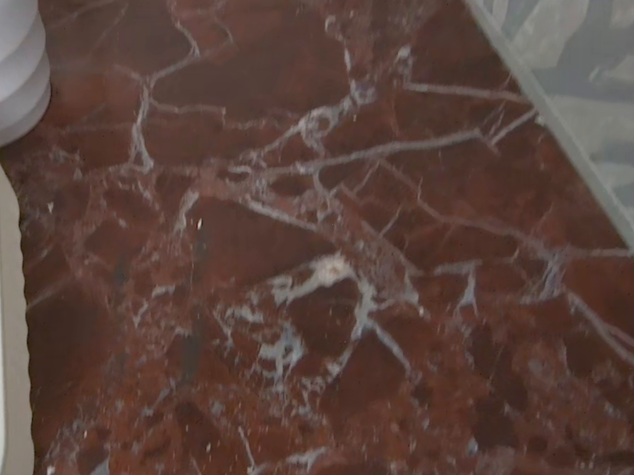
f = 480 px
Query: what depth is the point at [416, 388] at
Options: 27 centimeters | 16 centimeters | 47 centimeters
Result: 27 centimeters
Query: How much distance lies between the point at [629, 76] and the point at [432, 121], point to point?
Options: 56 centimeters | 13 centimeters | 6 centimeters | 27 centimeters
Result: 13 centimeters
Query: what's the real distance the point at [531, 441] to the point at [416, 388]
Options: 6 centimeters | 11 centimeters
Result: 6 centimeters
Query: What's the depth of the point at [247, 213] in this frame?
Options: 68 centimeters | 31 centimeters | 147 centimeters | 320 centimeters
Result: 31 centimeters
